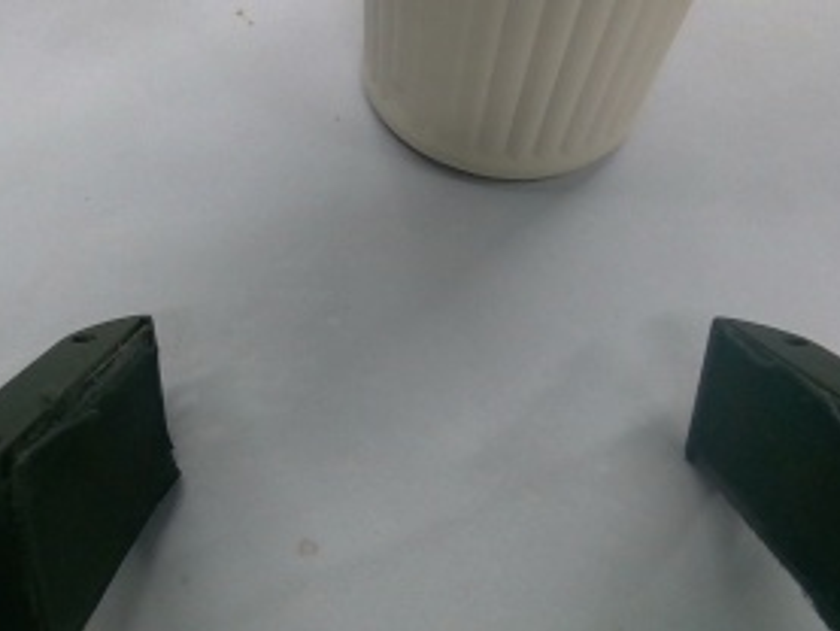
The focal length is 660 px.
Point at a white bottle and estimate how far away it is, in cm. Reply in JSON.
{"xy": [507, 80], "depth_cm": 10.6}
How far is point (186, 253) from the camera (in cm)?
11.7
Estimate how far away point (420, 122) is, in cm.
12.1
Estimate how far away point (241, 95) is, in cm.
13.3
